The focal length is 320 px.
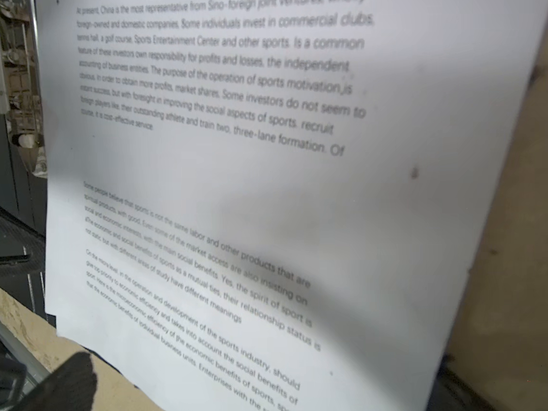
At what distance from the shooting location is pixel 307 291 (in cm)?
11.7

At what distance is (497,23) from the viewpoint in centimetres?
7.7

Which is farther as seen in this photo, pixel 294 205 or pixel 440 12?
pixel 294 205

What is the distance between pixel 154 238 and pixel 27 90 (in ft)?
0.380

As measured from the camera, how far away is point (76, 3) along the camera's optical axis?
14.7 centimetres

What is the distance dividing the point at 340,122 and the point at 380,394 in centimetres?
8.3

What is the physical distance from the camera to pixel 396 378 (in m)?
0.107

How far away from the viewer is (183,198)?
5.36 inches

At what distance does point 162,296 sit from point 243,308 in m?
0.049

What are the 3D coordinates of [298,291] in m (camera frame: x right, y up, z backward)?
(0.008, -0.029, -0.119)

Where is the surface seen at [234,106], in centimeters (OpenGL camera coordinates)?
(-1.5, 3.3, -11.4)

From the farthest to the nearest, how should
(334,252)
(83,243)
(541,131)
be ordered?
(83,243)
(334,252)
(541,131)

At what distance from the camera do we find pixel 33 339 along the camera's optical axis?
260 mm

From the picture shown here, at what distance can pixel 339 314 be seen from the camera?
0.113 m

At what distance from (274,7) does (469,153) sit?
0.069 meters

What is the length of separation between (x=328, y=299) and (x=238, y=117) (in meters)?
0.067

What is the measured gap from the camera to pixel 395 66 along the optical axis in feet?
0.287

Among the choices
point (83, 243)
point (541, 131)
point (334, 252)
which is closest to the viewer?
point (541, 131)

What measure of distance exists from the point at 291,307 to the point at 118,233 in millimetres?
99

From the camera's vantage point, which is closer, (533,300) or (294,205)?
(533,300)

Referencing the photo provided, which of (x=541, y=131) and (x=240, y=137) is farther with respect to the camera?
(x=240, y=137)

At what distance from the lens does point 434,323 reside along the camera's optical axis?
9.8 cm

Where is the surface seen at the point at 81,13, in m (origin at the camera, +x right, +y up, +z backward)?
(-0.092, 0.086, -0.146)
